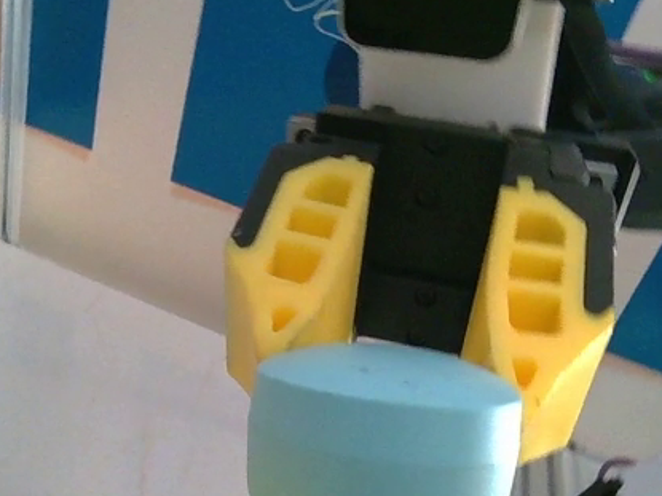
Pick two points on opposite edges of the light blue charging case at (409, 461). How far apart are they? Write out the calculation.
True span ≈ 3.8 cm
Opposite edges: (248, 443), (514, 473)
Apparent span = √((514 - 248)² + (473 - 443)²) = 268 px
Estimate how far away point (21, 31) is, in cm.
73.1
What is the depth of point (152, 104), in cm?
73.4
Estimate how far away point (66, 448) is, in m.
0.52
